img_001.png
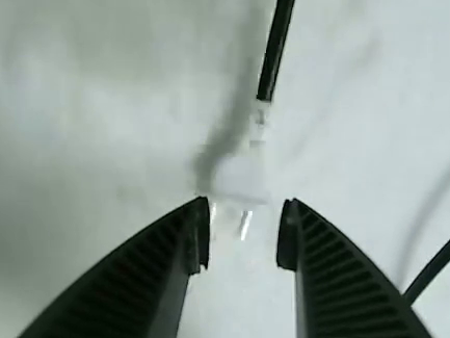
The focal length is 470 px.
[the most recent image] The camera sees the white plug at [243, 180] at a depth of 0.163 m.
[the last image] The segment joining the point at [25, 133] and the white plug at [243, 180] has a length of 0.075 m.
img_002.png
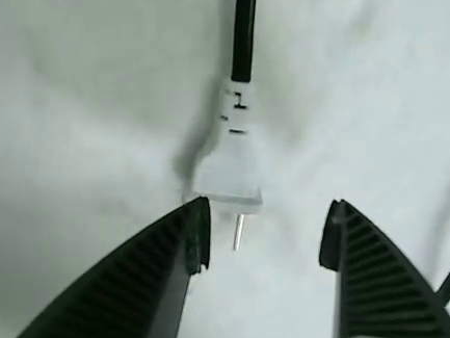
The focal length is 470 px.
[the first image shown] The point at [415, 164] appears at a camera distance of 0.157 m.
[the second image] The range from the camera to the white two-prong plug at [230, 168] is 0.140 m.
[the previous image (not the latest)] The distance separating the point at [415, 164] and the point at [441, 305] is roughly 0.064 m.
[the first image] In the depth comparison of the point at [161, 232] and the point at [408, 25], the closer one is the point at [161, 232].
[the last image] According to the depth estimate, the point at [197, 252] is 0.124 m from the camera.
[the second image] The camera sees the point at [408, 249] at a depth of 0.152 m.
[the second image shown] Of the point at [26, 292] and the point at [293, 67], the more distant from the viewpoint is the point at [26, 292].
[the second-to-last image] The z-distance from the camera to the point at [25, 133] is 0.160 m.
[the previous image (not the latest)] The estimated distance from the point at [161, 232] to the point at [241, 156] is 0.051 m.
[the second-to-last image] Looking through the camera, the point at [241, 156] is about 0.159 m away.
